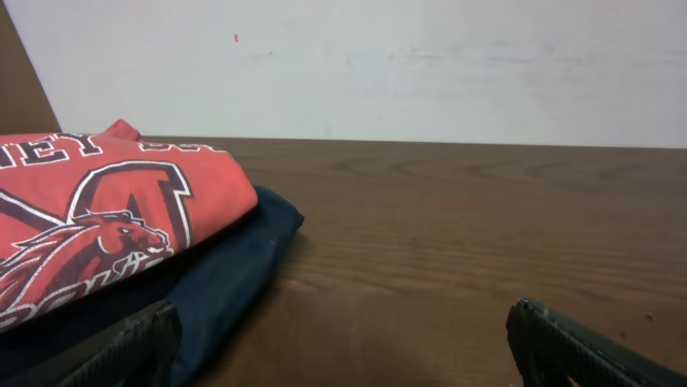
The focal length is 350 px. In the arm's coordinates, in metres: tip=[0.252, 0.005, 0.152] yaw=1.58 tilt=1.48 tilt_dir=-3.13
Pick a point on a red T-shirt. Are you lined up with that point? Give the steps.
Red T-shirt: at (97, 225)
Where the gripper would land if lowered straight down: below the image
Error right in the image ≈ -0.135 m
Error up in the image ≈ 0.088 m
Image right, in the arm's axes = (cos(yaw), sin(yaw)) = (cos(1.58), sin(1.58)) = (-0.009, 1.000)
Image up, in the arm's axes = (-sin(yaw), cos(yaw)) = (-1.000, -0.009)
Move = error right × image right + error up × image up = -0.135 × (-0.009, 1.000) + 0.088 × (-1.000, -0.009) = (-0.087, -0.136) m
New position = tip + move = (0.252, 0.005) + (-0.087, -0.136) = (0.165, -0.131) m
Distance to move = √((-0.087)² + (-0.136)²) = 0.161 m
Lined up (within 0.02 m)? 0.161 ≥ 0.02, so no
